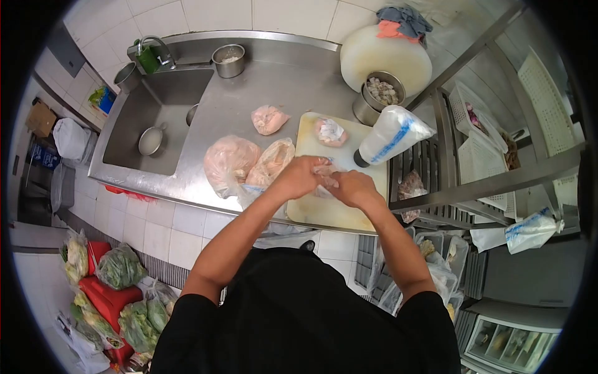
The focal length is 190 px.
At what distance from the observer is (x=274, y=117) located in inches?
24.32

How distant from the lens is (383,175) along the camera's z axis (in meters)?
0.654

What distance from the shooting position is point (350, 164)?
655 millimetres

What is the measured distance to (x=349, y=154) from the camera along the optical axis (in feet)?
2.138

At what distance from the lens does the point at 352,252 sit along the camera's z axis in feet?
4.880

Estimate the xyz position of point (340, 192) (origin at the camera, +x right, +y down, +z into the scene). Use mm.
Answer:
(88, -1, 412)

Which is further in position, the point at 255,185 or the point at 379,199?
the point at 255,185

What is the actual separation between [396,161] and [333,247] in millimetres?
872

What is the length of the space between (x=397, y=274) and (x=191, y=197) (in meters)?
0.655

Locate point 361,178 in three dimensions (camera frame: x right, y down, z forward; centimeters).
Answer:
(13.4, -3.4, 40.7)

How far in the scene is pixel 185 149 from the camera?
1.985ft

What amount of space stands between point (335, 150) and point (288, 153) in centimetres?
16.3

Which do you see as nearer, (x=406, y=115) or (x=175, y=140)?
(x=406, y=115)

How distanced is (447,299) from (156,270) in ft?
7.601

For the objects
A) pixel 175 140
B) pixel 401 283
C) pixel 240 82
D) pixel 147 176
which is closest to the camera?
pixel 401 283

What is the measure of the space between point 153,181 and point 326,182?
626 mm

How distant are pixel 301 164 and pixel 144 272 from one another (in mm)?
1755

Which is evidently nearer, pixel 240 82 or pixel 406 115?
pixel 406 115

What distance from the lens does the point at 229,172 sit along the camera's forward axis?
0.524 meters

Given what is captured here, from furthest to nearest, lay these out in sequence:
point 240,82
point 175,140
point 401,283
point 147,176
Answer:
point 175,140
point 240,82
point 147,176
point 401,283

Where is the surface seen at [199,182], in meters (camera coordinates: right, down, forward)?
(-0.349, -0.036, 0.600)

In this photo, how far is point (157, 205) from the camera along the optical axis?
1.305 metres

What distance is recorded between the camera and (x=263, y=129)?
0.612 meters
